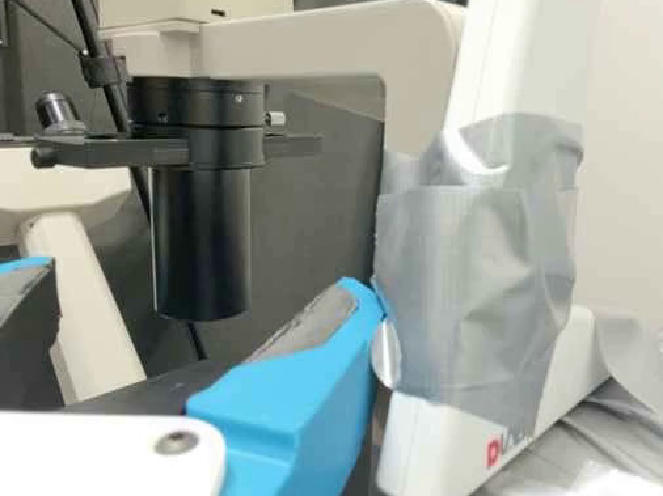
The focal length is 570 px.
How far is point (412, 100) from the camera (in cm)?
15.2
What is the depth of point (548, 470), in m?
0.15
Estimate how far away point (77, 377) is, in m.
0.35
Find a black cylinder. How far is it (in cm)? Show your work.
Position in the image: (201, 206)
Edge pixels: (200, 170), (200, 319)
Apparent span = 319 - 170 = 149 px
True span ≈ 6.8 cm
Depth = focal length · true span / apparent span = 570 · 6.8 / 149 = 26.0 cm
